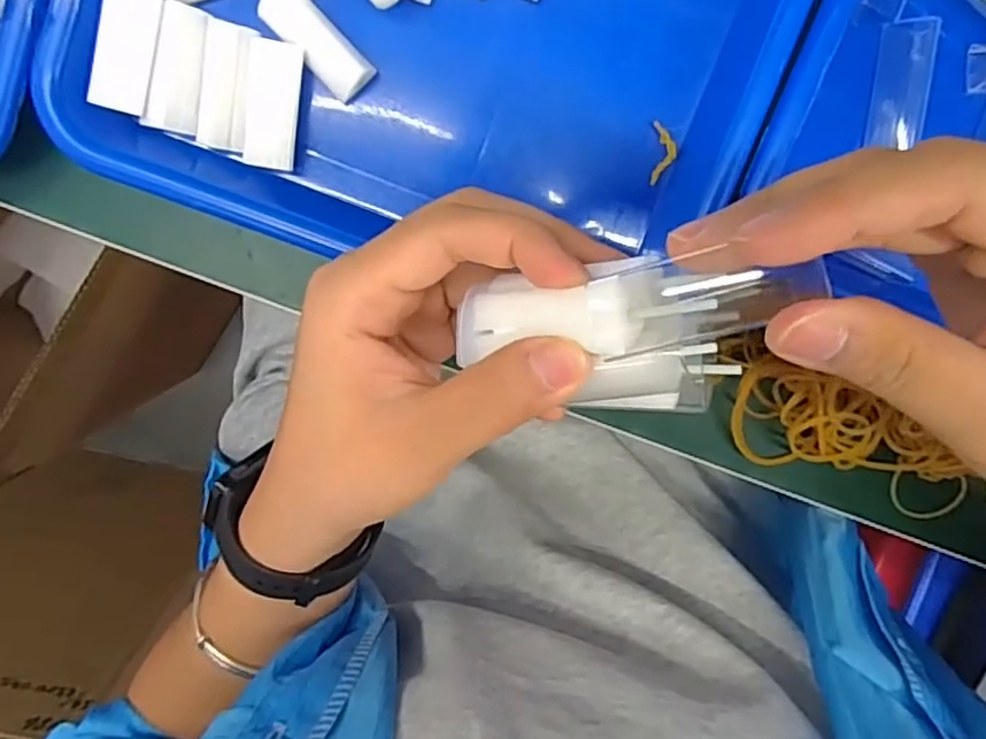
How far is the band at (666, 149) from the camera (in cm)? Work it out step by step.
Edge pixels: (658, 121), (655, 186)
True size ≈ 2.6 cm
Size in the image = √((658 − 655)² + (186 − 121)²) = 65 px
Focal length ≈ 710 px
Distance from the camera = focal length × true size / size in the image = 710 × 2.6 / 65 = 28.4 cm
